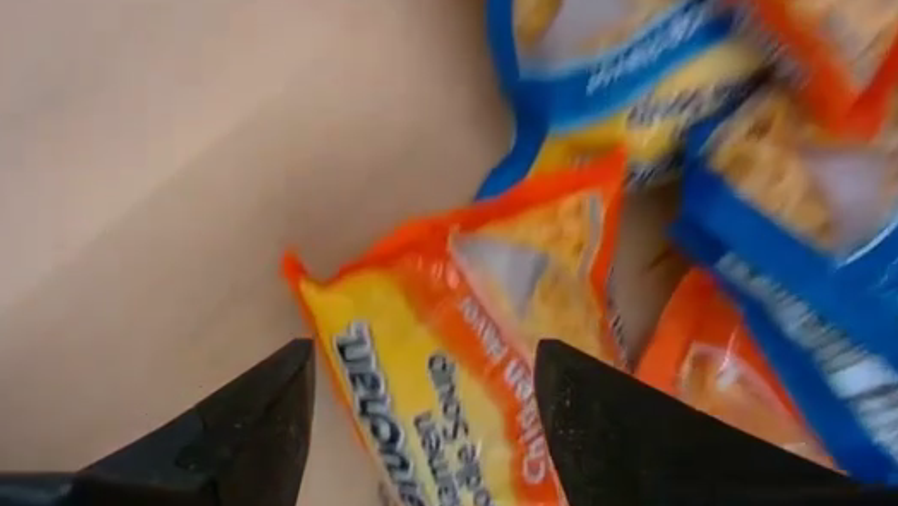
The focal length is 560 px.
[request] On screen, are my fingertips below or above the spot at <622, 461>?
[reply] above
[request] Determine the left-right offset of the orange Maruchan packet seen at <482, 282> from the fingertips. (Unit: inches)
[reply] 1 right
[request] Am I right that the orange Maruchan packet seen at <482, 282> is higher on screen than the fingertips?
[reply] yes
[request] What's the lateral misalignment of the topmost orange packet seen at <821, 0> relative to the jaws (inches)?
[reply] 5 right
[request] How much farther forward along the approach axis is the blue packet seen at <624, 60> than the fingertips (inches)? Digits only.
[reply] 3
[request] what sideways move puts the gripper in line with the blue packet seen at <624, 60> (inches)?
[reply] 3 right
